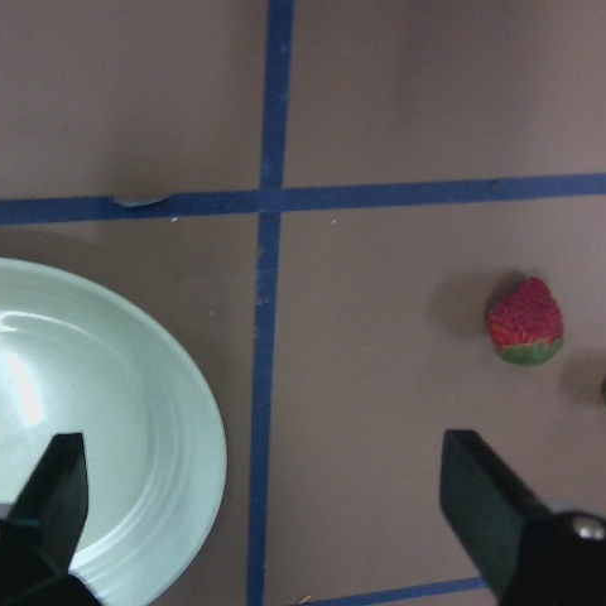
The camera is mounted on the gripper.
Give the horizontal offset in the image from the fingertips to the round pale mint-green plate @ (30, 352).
3.6 in to the left

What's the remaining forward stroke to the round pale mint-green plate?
around 3.4 in

